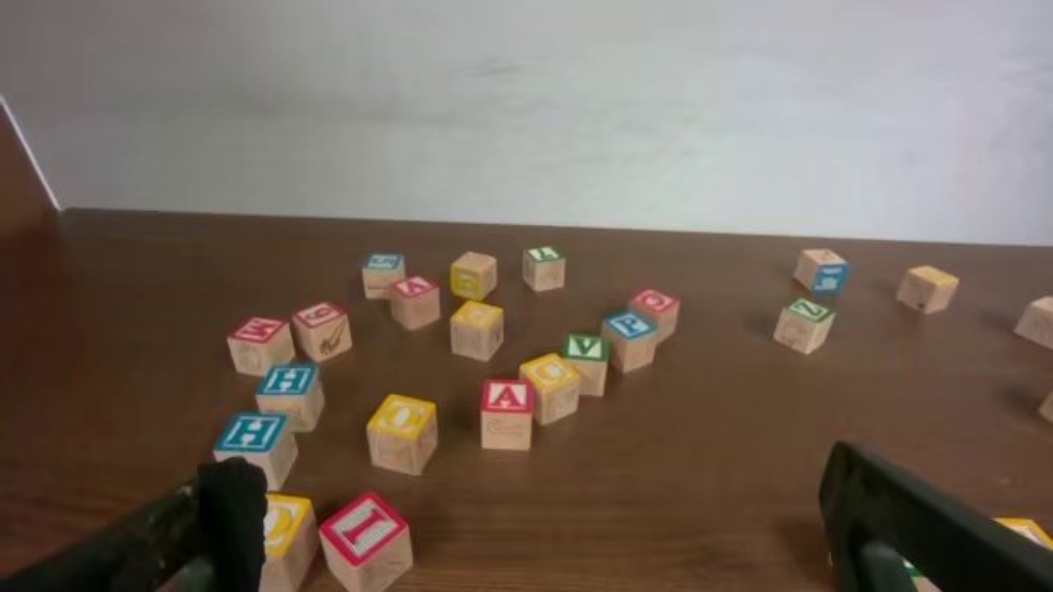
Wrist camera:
Suppose the robot spins its wrist half a turn around the camera's viewing axis. Would the small cube at (x=257, y=438) then appear left or right of the red-faced cube at (x=505, y=393)? Answer: right
Should the operator aim the camera further left or right to frame the small cube at (x=257, y=438) in the middle? Answer: left
If a function returns true when its first argument is farther from the camera, does `check(the green-bordered cube at (x=543, y=260), the small cube at (x=257, y=438))` return true? Answer: yes
In a depth visualization where nearer surfaces are drawn brighter, which would appear darker, the red-faced cube at (x=505, y=393) or the green-bordered cube at (x=543, y=260)? Answer: the green-bordered cube
If a printer prints this photo starting from its bottom edge, which of the green-bordered cube at (x=543, y=260) or the small cube at (x=257, y=438) gets printed first? Answer: the small cube
